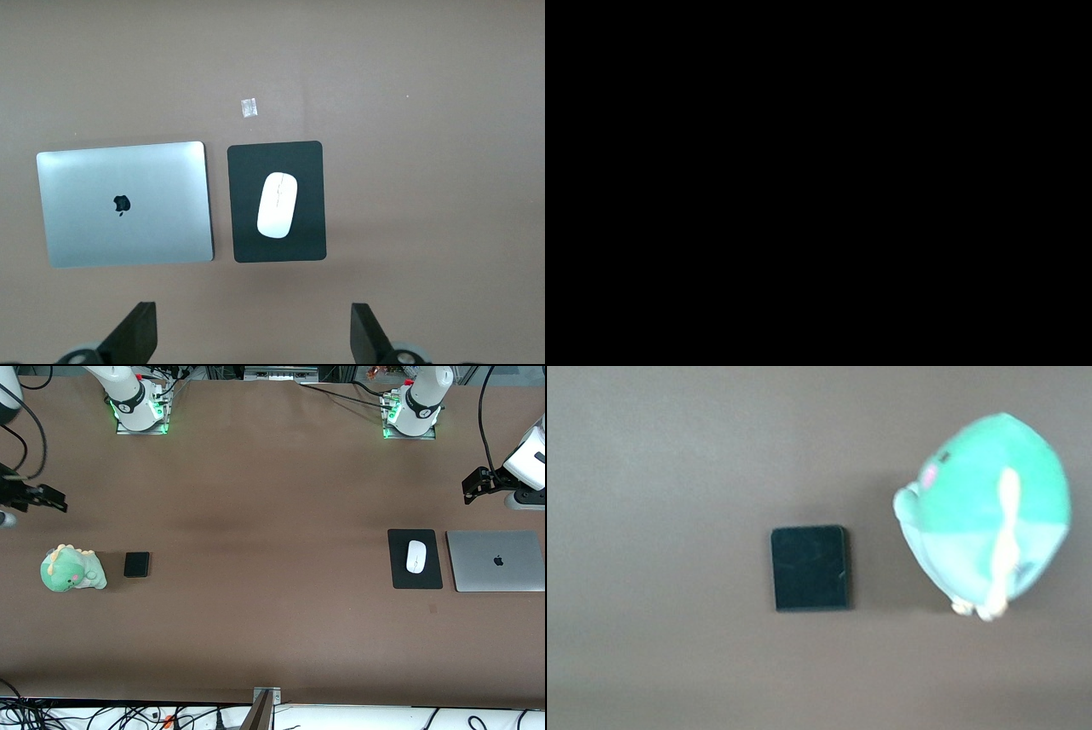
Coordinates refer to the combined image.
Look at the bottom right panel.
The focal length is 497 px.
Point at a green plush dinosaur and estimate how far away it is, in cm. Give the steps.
Position in the image: (992, 512)
Edges: (932, 455), (1043, 570)
Apparent span = sqrt((1043 - 932)^2 + (570 - 455)^2) = 160 px
Real span: about 10.8 cm
Depth = focal length * real span / apparent span = 497 * 10.8 / 160 = 33.5 cm
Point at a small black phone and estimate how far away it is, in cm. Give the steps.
Position in the image: (809, 566)
Edges: (809, 527), (813, 610)
Apparent span = sqrt((813 - 809)^2 + (610 - 527)^2) = 83 px
Real span: about 8.0 cm
Depth = focal length * real span / apparent span = 497 * 8.0 / 83 = 47.9 cm
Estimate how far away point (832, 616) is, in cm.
50.6
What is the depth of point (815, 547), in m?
0.477
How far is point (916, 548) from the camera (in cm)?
43.8
